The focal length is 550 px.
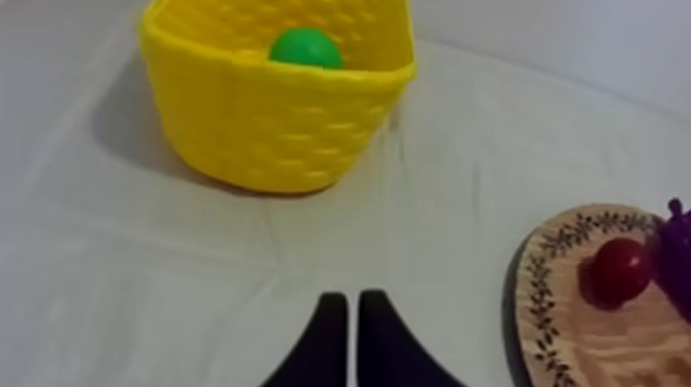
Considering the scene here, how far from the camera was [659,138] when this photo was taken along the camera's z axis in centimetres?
63.9

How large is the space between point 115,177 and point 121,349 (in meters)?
0.149

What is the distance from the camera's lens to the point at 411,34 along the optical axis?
1.348 ft

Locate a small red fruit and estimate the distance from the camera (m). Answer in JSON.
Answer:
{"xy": [619, 271], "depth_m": 0.377}

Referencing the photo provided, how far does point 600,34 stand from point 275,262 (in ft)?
1.737

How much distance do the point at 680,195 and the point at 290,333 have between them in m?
0.481

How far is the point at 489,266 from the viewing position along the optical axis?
0.408 metres

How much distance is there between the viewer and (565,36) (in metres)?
0.647

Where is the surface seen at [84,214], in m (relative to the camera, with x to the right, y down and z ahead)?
(-0.185, 0.013, 0.360)

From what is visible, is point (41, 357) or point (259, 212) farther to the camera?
point (259, 212)

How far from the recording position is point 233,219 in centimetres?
39.0

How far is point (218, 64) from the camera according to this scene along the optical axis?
0.321 metres

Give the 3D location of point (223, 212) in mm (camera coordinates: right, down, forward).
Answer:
(-88, 14, 392)

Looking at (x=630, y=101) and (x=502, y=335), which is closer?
(x=502, y=335)

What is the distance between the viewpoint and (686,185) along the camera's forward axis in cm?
57.3

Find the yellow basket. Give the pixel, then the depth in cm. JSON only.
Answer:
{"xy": [272, 123], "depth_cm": 35.0}

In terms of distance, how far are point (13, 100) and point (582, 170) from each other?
0.562 m

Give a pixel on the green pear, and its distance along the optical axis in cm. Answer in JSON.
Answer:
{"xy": [306, 49], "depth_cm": 45.5}

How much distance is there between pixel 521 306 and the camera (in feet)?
1.206

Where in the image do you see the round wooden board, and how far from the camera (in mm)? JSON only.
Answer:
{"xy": [636, 380], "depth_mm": 339}

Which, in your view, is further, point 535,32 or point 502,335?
point 535,32
